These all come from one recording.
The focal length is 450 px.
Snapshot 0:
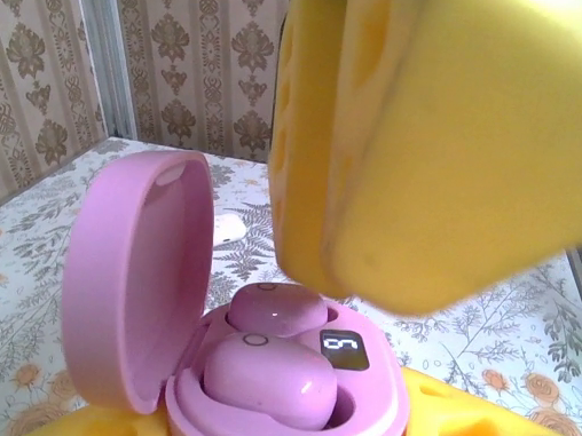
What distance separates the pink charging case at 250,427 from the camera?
5.8 cm
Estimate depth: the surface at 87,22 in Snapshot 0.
70.8 cm
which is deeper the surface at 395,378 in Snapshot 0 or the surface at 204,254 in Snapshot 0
the surface at 204,254 in Snapshot 0
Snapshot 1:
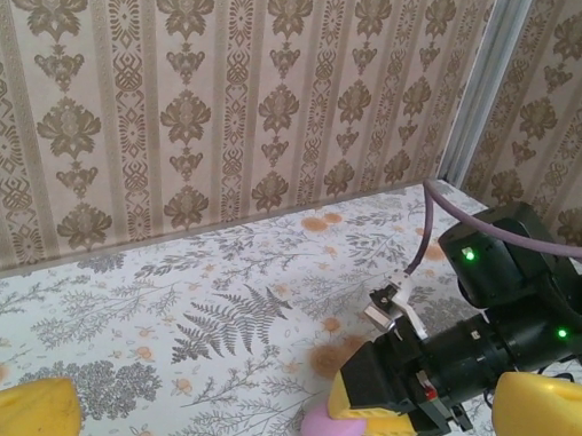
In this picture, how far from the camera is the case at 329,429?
37.4 cm
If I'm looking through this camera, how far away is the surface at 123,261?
56.5 cm
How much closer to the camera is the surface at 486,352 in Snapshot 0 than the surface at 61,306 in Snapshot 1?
7.5 cm
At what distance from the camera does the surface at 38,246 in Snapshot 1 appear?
56.1 cm
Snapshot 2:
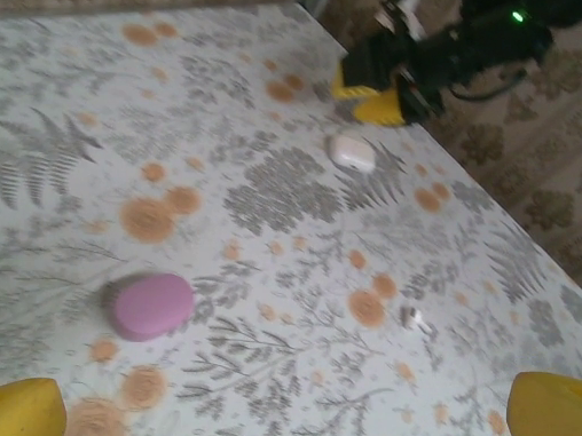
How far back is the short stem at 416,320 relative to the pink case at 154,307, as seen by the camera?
12.2 cm
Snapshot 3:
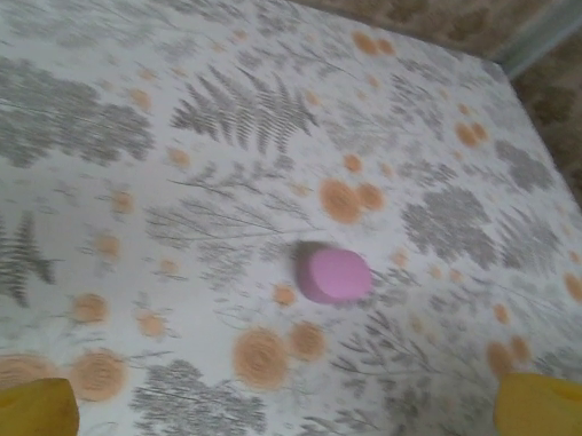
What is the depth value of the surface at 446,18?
70.4 cm
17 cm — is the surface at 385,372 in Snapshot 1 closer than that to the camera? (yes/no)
no
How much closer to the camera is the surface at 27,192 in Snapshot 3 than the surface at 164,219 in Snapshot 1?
37.3 cm
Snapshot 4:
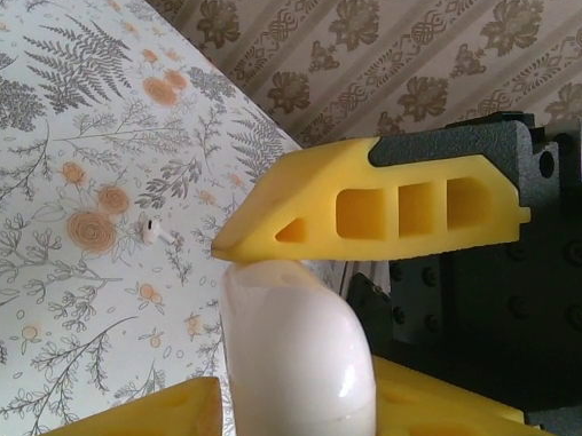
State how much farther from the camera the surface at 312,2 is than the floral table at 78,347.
30.3 cm
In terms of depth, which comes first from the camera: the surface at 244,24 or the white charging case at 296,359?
the white charging case at 296,359
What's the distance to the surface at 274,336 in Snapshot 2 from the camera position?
36.9 cm
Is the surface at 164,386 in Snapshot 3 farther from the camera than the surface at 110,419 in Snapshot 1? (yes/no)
no
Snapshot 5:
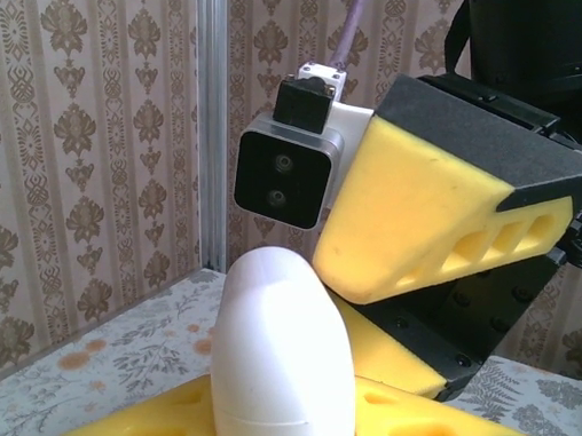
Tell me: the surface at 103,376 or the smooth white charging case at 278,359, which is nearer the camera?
the smooth white charging case at 278,359
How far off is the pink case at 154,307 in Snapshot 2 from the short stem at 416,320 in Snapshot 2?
25.4 cm
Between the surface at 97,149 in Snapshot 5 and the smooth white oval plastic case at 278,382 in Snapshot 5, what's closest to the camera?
the smooth white oval plastic case at 278,382 in Snapshot 5
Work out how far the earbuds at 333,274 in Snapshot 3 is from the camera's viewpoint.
34.0 cm
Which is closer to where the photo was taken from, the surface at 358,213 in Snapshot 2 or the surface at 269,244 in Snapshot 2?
the surface at 269,244 in Snapshot 2
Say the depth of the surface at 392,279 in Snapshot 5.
9.3 cm
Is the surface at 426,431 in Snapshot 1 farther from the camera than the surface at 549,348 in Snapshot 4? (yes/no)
yes
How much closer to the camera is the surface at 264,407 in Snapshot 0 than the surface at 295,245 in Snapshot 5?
80.0 cm
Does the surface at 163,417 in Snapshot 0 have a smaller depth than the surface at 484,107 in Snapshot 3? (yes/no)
yes
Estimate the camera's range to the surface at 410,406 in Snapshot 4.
7.3 cm
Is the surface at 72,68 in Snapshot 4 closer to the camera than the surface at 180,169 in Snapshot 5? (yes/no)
yes
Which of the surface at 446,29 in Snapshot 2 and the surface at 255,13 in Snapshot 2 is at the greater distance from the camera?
the surface at 255,13 in Snapshot 2
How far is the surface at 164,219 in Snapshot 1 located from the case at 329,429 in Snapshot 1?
39.0 cm
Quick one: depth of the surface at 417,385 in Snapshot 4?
8.6 cm
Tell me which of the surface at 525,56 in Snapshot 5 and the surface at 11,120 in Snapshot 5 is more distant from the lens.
the surface at 11,120 in Snapshot 5
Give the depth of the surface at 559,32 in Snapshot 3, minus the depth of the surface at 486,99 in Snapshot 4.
13.7 cm
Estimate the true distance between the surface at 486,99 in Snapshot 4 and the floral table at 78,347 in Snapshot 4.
58.4 cm
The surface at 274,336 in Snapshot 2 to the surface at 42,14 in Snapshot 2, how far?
42.9 cm
